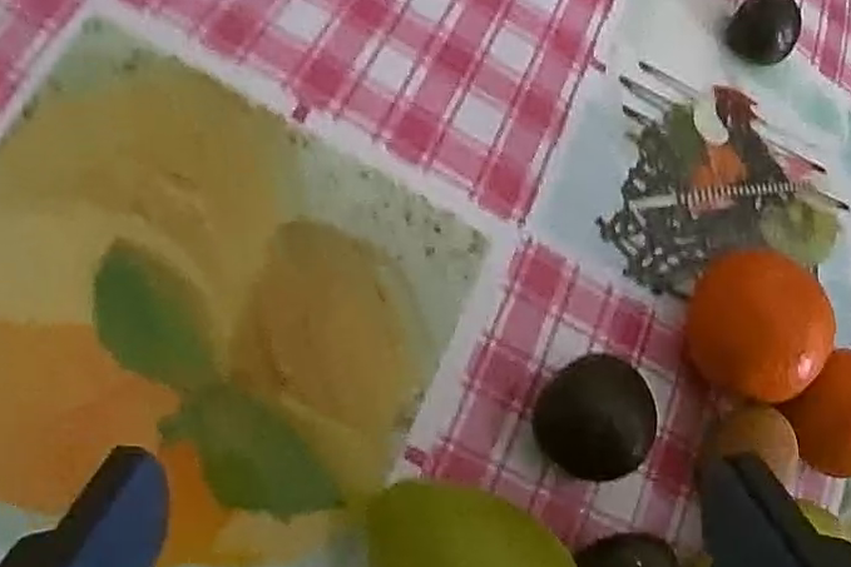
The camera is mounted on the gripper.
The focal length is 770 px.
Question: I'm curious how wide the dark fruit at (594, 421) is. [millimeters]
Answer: 27 millimeters

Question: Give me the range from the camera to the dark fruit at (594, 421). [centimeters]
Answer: 15.9 centimeters

